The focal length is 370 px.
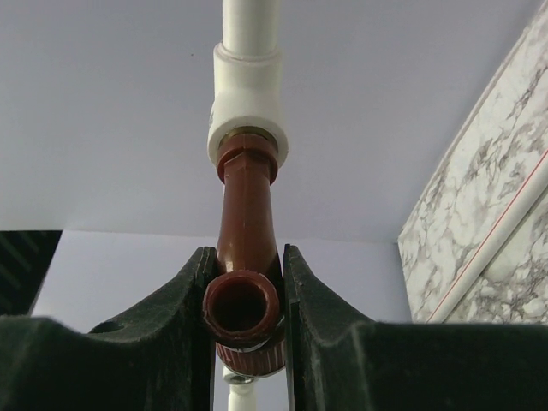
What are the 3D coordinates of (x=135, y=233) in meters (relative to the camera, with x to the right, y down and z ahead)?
(-0.381, 0.077, 1.010)

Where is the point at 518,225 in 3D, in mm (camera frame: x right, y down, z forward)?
(347, 29, 532)

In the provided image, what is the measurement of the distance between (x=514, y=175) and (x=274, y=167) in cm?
52.3

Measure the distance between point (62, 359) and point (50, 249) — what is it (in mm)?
3322

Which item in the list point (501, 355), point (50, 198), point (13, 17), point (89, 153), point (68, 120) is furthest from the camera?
point (50, 198)

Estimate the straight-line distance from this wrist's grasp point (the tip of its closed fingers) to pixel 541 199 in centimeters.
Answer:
49.8

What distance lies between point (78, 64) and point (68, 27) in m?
0.062

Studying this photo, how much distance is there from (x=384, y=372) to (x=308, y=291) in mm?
64

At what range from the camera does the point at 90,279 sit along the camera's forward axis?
92.9cm

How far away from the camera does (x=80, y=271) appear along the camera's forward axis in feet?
3.084

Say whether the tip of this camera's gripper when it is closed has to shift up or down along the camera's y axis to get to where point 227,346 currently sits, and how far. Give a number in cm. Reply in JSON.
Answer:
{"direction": "down", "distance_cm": 2.0}

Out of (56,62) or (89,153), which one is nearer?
(56,62)

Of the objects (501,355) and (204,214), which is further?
(204,214)

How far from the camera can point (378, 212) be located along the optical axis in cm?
93.7

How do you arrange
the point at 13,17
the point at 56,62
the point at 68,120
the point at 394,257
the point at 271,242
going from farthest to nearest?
the point at 394,257, the point at 68,120, the point at 56,62, the point at 13,17, the point at 271,242

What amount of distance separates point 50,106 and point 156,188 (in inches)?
10.70

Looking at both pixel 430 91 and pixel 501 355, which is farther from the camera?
pixel 430 91

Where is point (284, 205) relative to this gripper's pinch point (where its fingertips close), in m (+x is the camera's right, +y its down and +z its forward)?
(0.034, -0.021, 0.766)

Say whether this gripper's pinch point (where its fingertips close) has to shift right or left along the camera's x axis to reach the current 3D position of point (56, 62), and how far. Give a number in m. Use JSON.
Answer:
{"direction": "left", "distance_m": 0.345}

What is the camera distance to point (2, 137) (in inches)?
28.38

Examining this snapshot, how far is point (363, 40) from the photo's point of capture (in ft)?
1.864

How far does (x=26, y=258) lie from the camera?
100.92 inches

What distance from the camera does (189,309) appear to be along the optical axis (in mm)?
89

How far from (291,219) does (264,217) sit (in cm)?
83.6

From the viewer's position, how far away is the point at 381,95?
0.651 meters

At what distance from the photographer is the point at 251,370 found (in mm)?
117

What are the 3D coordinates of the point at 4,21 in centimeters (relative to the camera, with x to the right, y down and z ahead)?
(-40.1, -27.3, 53.8)
